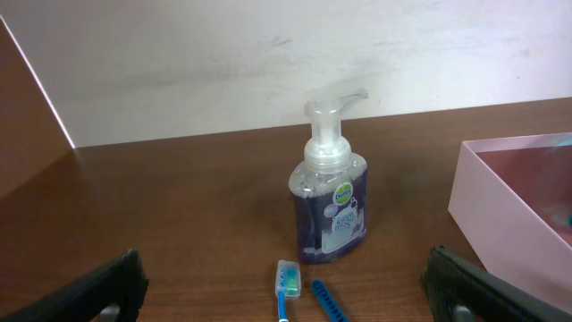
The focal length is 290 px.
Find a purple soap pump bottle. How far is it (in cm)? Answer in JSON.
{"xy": [326, 183], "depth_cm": 25.4}
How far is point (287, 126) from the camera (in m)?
0.629
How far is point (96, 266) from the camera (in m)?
0.339
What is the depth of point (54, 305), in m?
0.061
